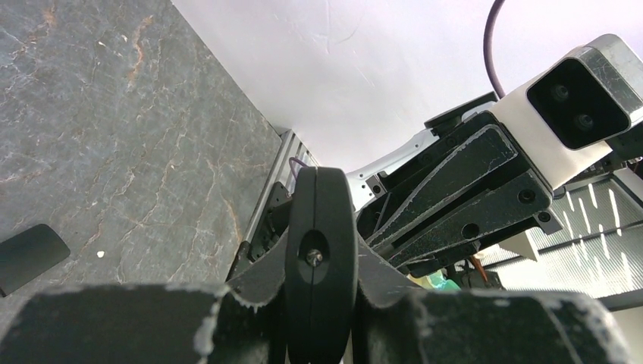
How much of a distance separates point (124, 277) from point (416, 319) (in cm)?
38.4

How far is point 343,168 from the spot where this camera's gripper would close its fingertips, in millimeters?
738

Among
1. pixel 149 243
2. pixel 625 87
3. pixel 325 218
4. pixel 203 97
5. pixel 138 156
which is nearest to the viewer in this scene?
pixel 325 218

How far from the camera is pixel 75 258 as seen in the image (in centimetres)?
30.8

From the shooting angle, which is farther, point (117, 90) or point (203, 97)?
point (203, 97)

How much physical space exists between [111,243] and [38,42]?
0.791 feet

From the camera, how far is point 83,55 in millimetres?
402

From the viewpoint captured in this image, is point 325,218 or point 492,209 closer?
point 325,218

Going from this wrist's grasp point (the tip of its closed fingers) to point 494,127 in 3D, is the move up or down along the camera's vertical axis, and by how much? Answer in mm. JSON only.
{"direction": "up", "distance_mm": 49}

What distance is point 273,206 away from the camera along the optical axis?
0.60 metres

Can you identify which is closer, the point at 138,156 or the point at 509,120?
the point at 509,120

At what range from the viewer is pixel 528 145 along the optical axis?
180 millimetres

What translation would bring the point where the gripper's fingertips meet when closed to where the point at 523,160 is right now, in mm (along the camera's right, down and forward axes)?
(107, -31, 24)

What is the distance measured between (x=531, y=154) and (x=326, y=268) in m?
0.17

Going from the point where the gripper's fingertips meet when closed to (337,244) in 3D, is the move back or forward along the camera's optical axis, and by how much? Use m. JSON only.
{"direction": "back", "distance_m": 0.091}

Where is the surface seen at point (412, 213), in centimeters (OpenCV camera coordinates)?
(4.6, 1.7, 17.4)

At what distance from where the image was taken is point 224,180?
535 millimetres

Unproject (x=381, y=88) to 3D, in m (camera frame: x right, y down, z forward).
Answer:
(0.123, -0.212, 0.739)

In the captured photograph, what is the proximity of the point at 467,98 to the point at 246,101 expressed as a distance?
492 millimetres

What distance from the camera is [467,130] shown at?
0.19 m

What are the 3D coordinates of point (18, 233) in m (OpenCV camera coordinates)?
(-0.265, 0.045, 0.279)

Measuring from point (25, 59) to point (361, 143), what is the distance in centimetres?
63.7

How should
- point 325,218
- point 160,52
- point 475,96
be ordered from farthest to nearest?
point 475,96
point 160,52
point 325,218

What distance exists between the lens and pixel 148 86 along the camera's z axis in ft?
1.56

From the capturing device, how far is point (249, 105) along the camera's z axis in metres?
0.70

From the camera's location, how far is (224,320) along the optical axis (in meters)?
0.04

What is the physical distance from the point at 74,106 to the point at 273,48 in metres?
0.43
